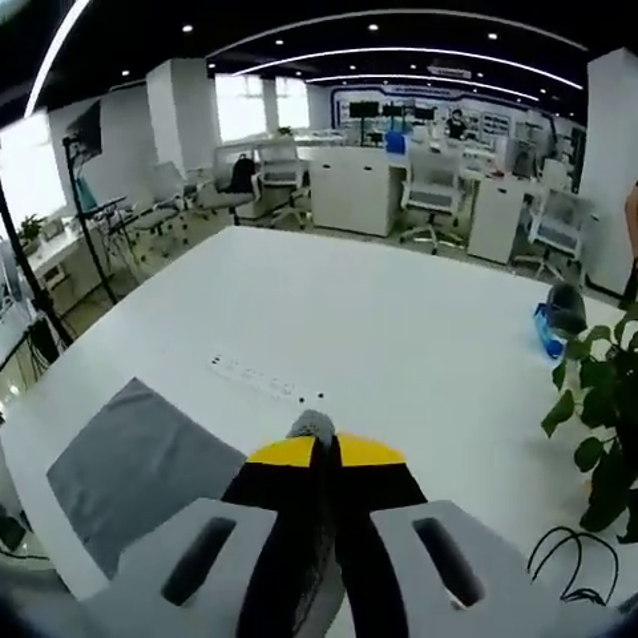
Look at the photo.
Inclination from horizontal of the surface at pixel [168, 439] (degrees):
1
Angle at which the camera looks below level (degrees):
41
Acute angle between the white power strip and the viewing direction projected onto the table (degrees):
62
